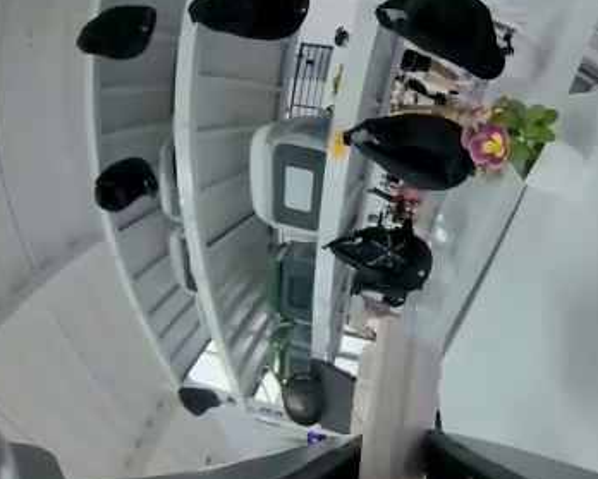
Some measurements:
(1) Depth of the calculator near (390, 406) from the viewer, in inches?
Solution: I'd estimate 3 inches.
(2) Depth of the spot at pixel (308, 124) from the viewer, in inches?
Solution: I'd estimate 28 inches.
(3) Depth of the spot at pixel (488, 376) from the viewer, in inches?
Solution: I'd estimate 11 inches.
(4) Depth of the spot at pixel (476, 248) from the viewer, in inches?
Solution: I'd estimate 22 inches.
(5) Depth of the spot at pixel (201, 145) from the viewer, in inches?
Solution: I'd estimate 32 inches.
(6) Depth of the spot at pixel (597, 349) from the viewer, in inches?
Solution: I'd estimate 5 inches.
